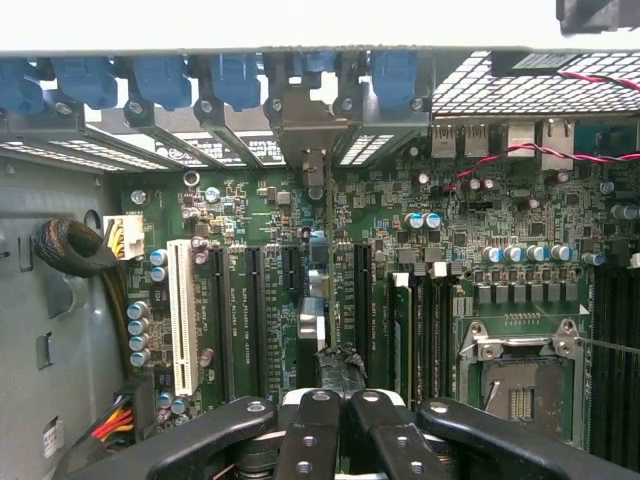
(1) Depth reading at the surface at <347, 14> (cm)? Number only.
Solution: 7
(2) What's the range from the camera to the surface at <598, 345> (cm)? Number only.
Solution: 23
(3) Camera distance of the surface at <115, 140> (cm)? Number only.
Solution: 14
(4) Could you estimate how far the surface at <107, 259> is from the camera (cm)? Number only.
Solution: 18
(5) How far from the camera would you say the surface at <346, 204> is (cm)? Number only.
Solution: 23
